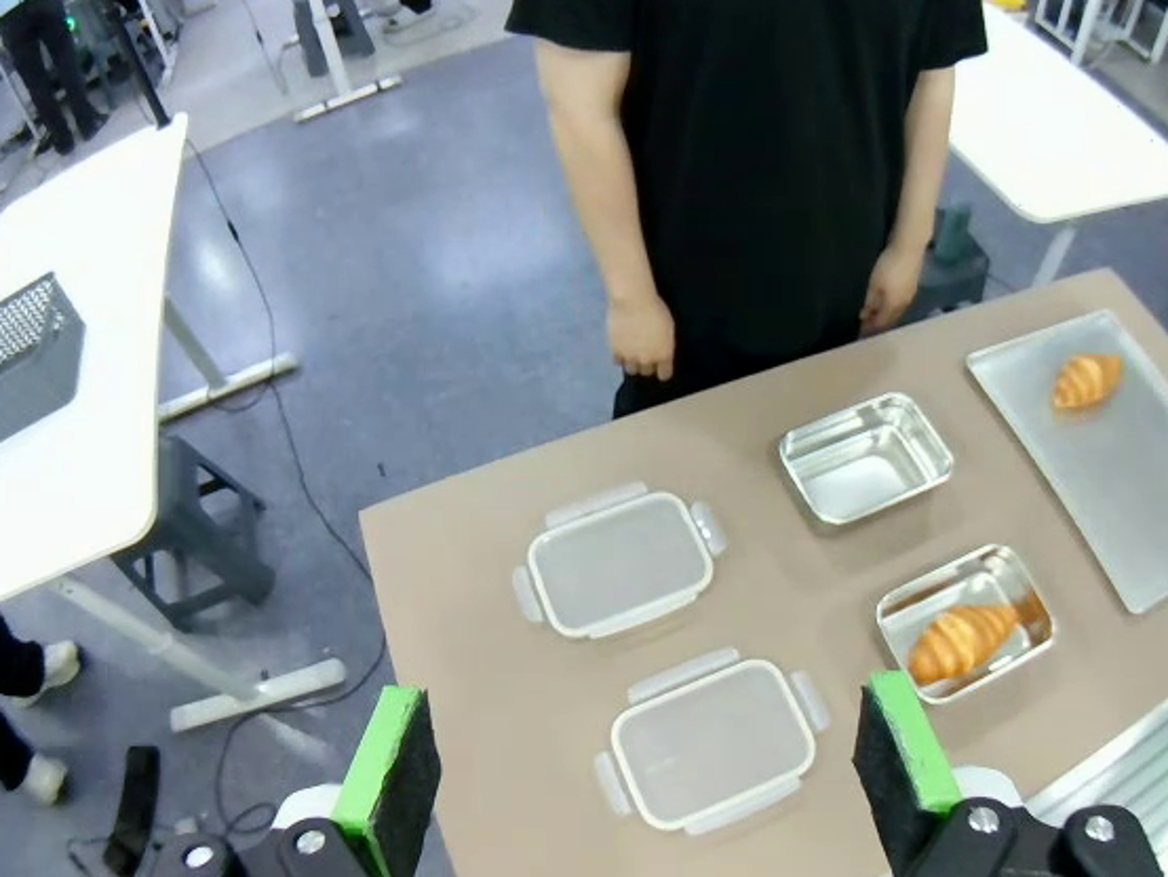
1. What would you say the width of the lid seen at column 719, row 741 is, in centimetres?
Close to 19.0 centimetres.
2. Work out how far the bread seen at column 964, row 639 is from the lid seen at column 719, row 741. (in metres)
0.272 metres or so.
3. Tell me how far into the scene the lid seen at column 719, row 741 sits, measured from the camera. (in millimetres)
739 millimetres.
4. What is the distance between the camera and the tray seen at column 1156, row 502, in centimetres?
Approximately 85.4 centimetres.
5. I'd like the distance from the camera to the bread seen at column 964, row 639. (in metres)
It's roughly 0.731 metres from the lens.
